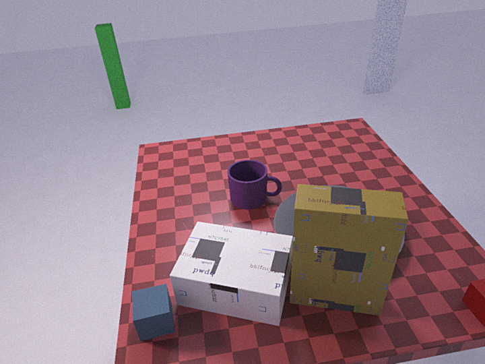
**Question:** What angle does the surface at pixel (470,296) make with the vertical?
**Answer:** About 0 deg

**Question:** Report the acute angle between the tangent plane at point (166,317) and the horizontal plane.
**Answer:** About 90 deg

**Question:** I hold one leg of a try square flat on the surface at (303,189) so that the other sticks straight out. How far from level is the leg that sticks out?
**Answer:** About 90 deg

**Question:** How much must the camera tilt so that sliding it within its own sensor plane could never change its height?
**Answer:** About 53 deg

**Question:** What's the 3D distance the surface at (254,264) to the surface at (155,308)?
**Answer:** About 163 millimeters

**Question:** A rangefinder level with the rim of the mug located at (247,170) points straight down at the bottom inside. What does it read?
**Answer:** About 71 millimeters

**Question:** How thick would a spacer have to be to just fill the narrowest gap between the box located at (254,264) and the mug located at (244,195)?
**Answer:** About 131 millimeters

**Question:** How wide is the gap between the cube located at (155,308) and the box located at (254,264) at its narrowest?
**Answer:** About 8 millimeters

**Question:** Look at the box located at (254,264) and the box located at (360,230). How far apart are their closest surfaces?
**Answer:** About 6 millimeters

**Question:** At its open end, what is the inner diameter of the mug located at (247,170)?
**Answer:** About 78 millimeters

